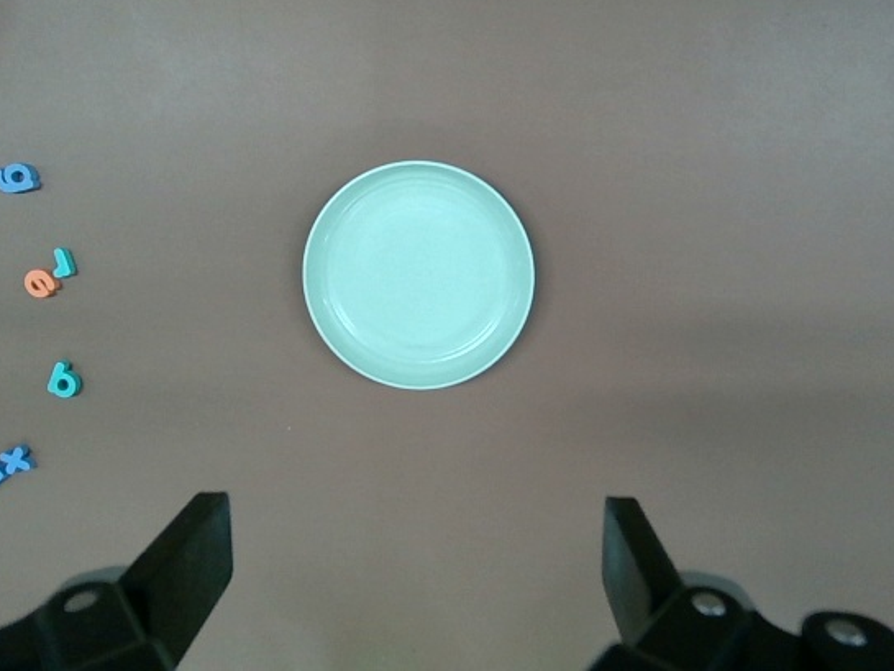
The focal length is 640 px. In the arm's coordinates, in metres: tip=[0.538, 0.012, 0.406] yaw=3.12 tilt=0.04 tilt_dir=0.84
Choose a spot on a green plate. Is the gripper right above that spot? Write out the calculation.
Green plate: pixel (419, 260)
Where the gripper would land: (461, 279)
Offset right in the picture ≈ -0.037 m
Offset up in the picture ≈ 0.018 m
Picture right, in the arm's axes = (cos(yaw), sin(yaw)) = (cos(3.12), sin(3.12)) = (-1.000, 0.022)
Picture up, in the arm's axes = (-sin(yaw), cos(yaw)) = (-0.022, -1.000)
Move = offset right × picture right + offset up × picture up = -0.037 × (-1.000, 0.022) + 0.018 × (-0.022, -1.000) = (0.037, -0.019) m
Goal = tip + move = (0.538, 0.012) + (0.037, -0.019) = (0.575, -0.007) m
Distance to move = √(0.037² + (-0.019)²) = 0.042 m
Lined up (within 0.02 m)? 0.042 ≥ 0.02, so no
